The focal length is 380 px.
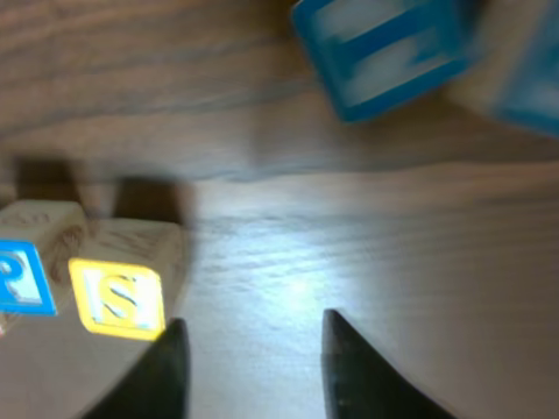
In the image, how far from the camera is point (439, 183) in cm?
12.9

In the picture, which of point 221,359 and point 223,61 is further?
point 221,359

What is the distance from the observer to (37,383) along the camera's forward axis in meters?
0.191

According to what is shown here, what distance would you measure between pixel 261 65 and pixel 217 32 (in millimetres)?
17

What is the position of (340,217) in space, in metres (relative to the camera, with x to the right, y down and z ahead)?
(0.021, 0.003, 0.137)

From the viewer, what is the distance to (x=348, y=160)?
0.128 metres

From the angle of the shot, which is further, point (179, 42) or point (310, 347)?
point (310, 347)

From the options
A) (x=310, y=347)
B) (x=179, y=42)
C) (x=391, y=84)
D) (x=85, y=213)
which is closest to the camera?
(x=391, y=84)

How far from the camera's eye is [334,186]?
0.434 ft

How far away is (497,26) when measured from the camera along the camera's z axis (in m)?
0.094

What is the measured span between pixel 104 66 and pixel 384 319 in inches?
5.49

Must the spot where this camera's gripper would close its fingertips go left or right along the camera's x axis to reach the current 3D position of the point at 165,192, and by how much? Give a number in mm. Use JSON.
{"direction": "left", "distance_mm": 33}

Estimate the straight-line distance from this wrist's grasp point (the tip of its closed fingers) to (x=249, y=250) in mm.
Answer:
54

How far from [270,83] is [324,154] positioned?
2.9cm

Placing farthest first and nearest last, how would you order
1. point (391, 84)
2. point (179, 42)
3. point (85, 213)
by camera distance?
point (85, 213)
point (179, 42)
point (391, 84)

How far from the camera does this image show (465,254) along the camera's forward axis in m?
0.140

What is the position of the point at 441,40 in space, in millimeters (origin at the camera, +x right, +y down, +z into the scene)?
(34, -36, 83)

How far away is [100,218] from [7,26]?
0.237 feet

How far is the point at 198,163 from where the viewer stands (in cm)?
13.2

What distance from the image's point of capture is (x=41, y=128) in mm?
129

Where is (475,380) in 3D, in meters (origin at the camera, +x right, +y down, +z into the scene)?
(0.082, 0.071, 0.165)

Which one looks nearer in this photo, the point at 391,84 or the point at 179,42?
the point at 391,84

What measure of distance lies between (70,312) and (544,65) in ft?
0.625

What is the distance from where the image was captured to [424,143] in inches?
4.89

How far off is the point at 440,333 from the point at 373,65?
116 mm

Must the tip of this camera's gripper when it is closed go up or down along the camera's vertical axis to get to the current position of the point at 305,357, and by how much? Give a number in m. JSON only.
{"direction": "down", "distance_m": 0.031}

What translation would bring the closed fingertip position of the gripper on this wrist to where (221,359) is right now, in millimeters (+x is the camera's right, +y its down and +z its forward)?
(-18, 34, 77)
